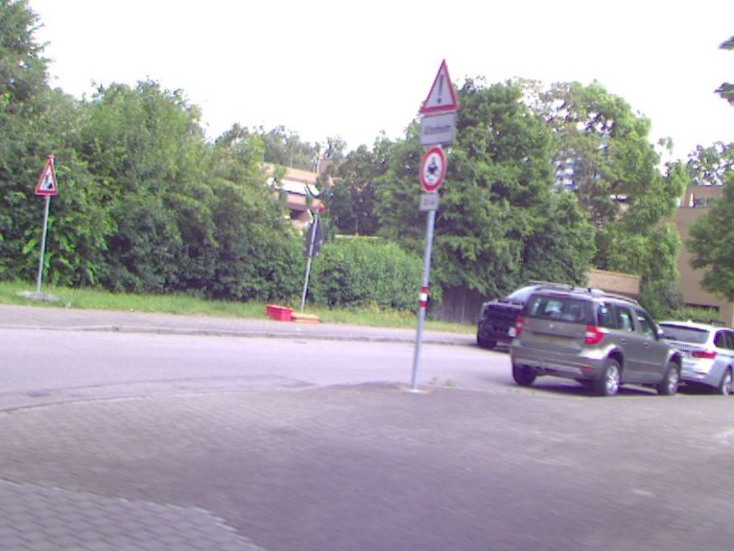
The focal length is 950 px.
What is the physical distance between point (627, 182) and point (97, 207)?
51.6m

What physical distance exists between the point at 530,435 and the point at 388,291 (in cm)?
2335

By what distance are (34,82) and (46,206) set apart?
118 inches

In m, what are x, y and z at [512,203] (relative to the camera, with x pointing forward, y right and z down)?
(38.24, 5.87, -2.75)

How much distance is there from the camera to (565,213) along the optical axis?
126 feet

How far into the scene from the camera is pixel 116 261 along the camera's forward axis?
24.3m

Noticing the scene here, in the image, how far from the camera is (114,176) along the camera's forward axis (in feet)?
78.1

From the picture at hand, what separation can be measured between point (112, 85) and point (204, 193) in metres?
5.63

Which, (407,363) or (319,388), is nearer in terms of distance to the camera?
(319,388)

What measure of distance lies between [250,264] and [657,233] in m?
46.8

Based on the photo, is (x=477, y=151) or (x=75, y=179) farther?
(x=477, y=151)

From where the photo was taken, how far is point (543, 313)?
16.4 m

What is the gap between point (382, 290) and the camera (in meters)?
32.6

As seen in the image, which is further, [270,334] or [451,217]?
[451,217]

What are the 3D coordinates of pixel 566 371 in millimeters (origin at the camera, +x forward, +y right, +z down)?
(15369, 3237, 1513)

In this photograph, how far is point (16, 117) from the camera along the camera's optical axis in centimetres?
2219

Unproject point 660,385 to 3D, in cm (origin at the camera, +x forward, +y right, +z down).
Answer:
(1741, 538, 195)

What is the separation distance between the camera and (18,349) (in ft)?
42.3

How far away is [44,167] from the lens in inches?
849

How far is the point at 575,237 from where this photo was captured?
41.6 metres

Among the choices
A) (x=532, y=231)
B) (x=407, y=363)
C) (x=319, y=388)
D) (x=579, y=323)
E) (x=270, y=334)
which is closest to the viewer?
(x=319, y=388)

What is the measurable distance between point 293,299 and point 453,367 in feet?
38.9

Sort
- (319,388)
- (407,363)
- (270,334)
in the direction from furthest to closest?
(270,334), (407,363), (319,388)
